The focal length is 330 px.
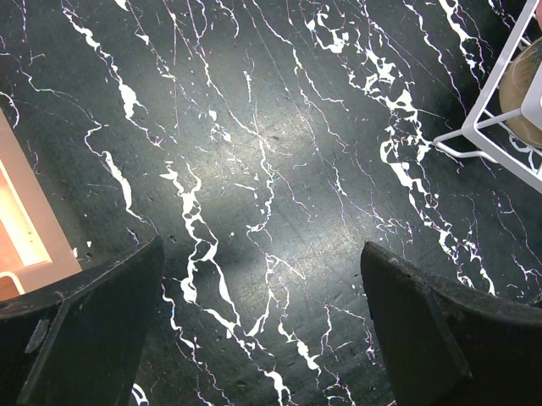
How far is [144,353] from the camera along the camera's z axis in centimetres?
26.1

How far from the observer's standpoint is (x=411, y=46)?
31.9 centimetres

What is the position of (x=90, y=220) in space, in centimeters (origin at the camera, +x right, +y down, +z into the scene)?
(-13.6, 1.2, 25.7)

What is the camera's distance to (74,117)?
25.8cm

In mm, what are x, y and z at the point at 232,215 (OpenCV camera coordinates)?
(-27, 8, 279)

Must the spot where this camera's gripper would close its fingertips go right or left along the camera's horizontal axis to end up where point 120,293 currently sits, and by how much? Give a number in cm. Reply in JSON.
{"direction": "left", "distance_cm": 4.4}

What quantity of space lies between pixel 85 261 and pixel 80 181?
63mm

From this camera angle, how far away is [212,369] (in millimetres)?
271

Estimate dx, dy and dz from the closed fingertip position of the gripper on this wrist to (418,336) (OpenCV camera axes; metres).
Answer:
(0.045, 0.018, -0.057)

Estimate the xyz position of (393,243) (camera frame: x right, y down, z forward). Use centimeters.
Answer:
(11.9, 3.5, 30.6)

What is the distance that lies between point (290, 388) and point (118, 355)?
220 millimetres

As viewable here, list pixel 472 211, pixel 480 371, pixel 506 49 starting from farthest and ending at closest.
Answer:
pixel 472 211 > pixel 506 49 > pixel 480 371

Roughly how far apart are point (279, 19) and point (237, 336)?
0.913 feet

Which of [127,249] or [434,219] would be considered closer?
[127,249]

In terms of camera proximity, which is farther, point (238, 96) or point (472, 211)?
point (472, 211)

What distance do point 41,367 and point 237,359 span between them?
22.8cm

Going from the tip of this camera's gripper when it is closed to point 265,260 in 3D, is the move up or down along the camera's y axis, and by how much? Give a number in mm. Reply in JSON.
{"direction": "down", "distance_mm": 28}

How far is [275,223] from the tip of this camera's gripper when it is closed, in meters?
0.137

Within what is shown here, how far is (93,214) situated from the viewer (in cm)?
25.8

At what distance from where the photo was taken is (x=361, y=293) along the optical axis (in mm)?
298

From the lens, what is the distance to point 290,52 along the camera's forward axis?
295 millimetres

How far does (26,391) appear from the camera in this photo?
6.8 cm

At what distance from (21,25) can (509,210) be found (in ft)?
1.528

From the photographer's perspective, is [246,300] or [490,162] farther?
[490,162]

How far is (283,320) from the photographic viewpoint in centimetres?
28.4

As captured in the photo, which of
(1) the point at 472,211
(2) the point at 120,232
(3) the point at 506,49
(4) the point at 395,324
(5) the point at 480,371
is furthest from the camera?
(1) the point at 472,211

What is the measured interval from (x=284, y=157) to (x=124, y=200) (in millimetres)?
137
